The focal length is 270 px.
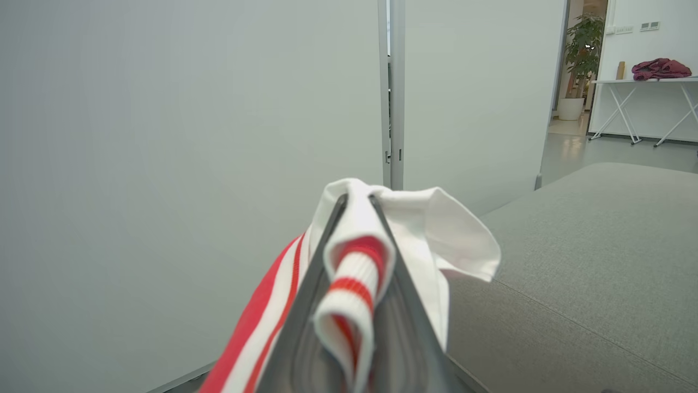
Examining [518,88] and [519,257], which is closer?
[519,257]

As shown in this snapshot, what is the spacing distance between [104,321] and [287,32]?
669 mm

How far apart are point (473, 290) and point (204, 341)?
59.9 centimetres

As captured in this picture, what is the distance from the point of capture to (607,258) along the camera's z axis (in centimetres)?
45.5

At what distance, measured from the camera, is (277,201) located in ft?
2.030

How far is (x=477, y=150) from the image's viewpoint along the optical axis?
1001 millimetres

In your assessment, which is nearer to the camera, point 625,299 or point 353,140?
point 625,299

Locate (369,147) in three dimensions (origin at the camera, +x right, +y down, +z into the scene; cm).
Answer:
(5.6, -10.9, 73.0)

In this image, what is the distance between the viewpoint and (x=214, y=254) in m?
0.566

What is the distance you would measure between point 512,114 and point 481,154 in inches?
9.40

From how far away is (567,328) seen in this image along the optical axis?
37.8 cm

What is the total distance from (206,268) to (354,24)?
644mm

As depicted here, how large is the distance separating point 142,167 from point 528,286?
699 millimetres

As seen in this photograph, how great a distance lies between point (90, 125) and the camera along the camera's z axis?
40.3 centimetres

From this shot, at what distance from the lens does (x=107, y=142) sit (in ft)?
1.382

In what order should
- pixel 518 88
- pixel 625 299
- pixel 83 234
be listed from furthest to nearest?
pixel 518 88
pixel 83 234
pixel 625 299

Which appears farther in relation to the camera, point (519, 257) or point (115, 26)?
point (519, 257)

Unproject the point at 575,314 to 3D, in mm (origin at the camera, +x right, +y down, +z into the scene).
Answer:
(340, 192, 382)

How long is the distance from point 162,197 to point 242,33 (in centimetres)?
34.3

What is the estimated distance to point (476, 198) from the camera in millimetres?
1086

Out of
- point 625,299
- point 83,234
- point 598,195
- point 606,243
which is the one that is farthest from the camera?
point 598,195

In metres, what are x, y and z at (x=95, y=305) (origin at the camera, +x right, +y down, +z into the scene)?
(-0.469, 0.220, 0.465)

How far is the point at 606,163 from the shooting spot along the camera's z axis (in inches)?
39.87
